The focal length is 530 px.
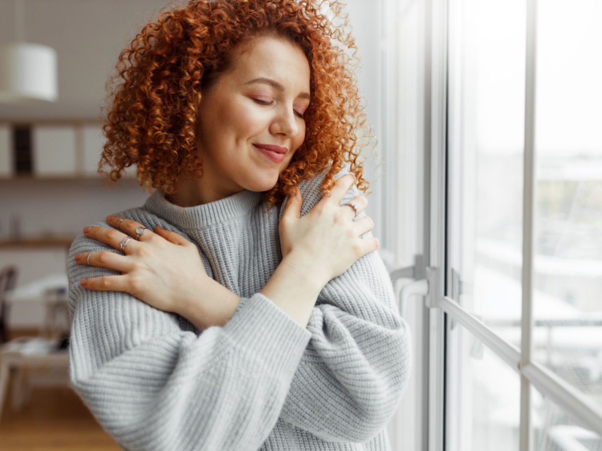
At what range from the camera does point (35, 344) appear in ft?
12.0

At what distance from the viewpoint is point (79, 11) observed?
6145 mm

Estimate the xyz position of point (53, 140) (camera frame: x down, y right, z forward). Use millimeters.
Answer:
(-938, -2739, 5853)

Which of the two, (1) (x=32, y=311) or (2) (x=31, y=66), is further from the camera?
(1) (x=32, y=311)

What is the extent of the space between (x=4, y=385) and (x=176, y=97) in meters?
3.23

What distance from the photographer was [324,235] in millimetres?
947

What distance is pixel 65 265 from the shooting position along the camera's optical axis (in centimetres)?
581

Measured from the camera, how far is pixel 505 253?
0.88 metres

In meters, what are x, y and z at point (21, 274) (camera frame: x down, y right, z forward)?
(0.53, -3.02, 5.72)

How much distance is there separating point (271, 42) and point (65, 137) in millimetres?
5539

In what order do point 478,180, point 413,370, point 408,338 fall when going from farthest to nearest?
1. point 413,370
2. point 478,180
3. point 408,338

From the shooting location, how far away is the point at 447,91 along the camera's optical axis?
1204mm

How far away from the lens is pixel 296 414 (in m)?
0.86

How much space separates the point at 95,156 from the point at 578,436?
594cm

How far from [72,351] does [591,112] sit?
0.81m

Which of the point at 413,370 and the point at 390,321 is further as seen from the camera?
the point at 413,370

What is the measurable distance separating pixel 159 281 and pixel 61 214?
19.6 ft

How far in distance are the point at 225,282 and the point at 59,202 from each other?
5.96 metres

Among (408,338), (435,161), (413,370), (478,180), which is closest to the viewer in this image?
(408,338)

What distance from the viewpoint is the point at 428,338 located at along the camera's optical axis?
137 cm

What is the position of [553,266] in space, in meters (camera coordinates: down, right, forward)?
(0.05, 0.32, 0.69)

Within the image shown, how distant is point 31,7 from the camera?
6096 mm

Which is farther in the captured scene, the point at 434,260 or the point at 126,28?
the point at 126,28
